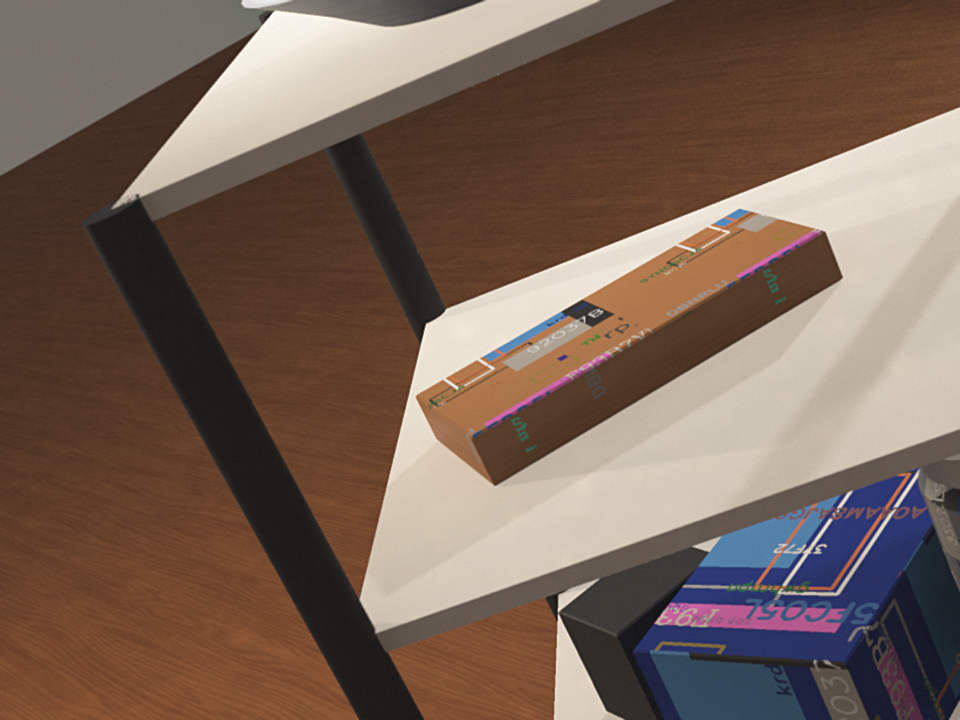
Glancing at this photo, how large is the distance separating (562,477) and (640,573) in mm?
138

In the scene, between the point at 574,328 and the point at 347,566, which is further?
the point at 347,566

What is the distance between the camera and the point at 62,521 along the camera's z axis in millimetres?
2141

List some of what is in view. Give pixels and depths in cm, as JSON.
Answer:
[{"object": "box", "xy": [626, 341], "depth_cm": 57.6}]

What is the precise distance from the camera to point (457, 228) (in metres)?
2.551

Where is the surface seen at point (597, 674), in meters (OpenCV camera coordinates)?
(0.048, 0.128, 0.681)

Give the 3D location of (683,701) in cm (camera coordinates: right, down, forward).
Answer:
(7.5, 12.5, 61.2)

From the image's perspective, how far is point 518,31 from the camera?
0.439 metres

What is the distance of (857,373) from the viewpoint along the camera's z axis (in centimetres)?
52.8

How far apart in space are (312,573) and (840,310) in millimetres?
207

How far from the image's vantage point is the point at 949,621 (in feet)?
1.987

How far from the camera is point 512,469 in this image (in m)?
0.567

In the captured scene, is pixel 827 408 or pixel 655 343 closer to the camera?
pixel 827 408

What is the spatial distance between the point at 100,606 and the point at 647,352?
1384mm

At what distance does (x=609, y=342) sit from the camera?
1.907ft

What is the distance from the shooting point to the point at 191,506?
1.995 meters

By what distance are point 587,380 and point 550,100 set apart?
98.19 inches

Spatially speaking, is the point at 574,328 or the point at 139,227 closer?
the point at 139,227
